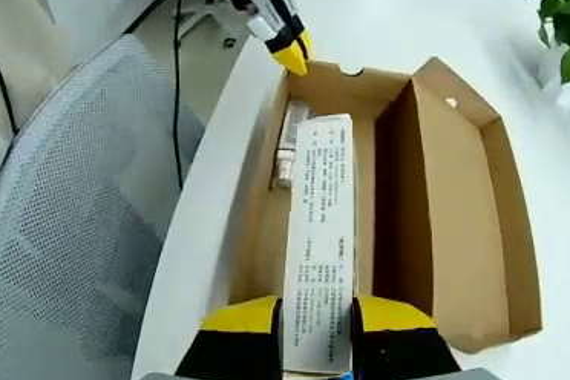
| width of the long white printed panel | 1.1 inches |
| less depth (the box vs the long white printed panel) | The long white printed panel |
